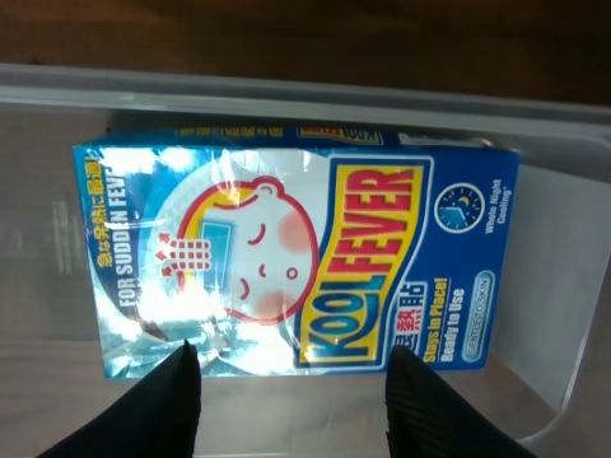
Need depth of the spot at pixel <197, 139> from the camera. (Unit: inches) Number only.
6.1
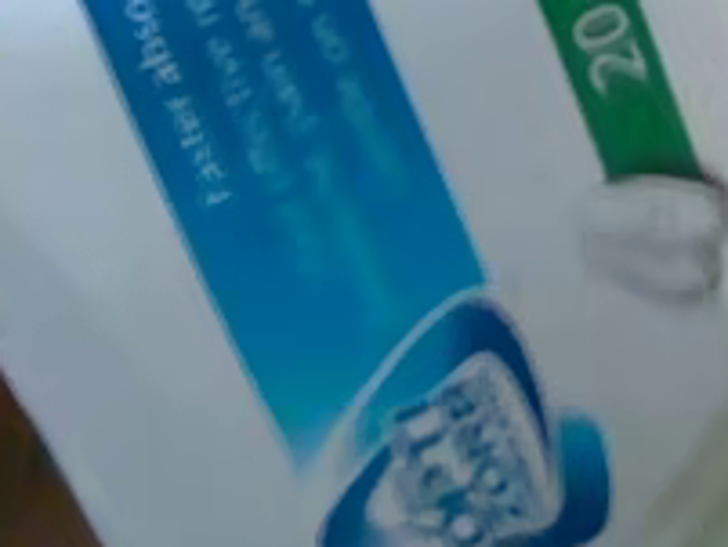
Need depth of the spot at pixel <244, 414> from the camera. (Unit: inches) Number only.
2.8
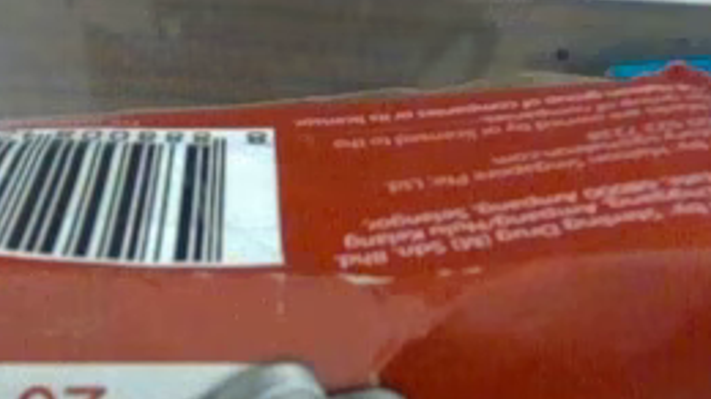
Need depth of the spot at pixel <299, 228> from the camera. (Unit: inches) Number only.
2.2
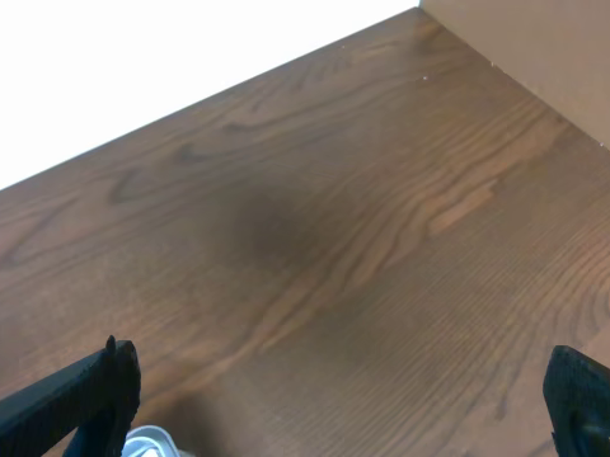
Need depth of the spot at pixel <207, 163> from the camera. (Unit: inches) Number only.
21.1
